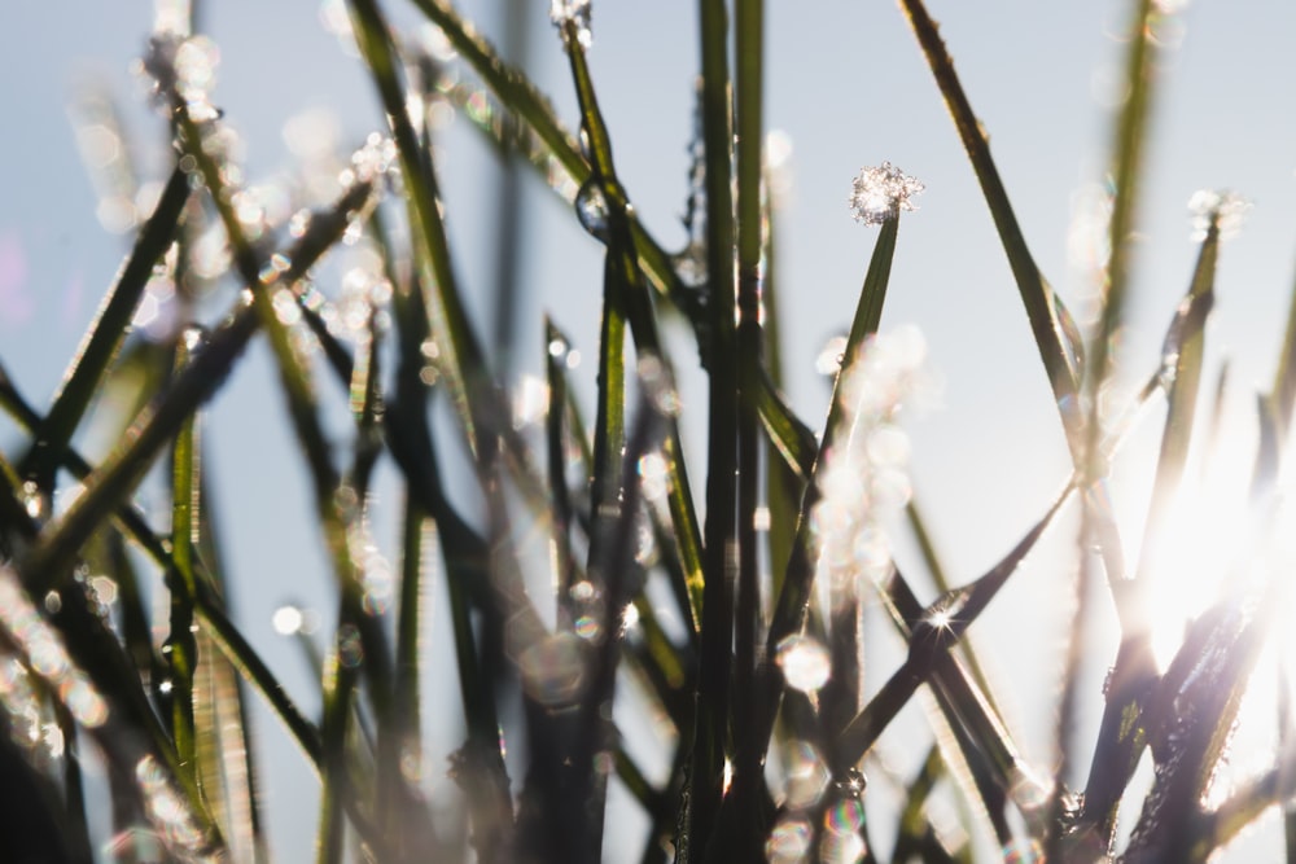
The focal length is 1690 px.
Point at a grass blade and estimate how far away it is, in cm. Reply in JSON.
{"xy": [106, 333], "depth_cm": 9.9}
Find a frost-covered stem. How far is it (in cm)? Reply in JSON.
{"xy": [182, 584], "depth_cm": 10.3}
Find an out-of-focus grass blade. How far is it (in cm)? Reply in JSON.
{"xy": [1132, 592], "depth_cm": 9.5}
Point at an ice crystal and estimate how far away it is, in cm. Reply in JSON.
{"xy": [883, 193], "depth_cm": 11.1}
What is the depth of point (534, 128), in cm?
10.7
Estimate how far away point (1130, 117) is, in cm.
8.9
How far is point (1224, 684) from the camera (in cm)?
9.3
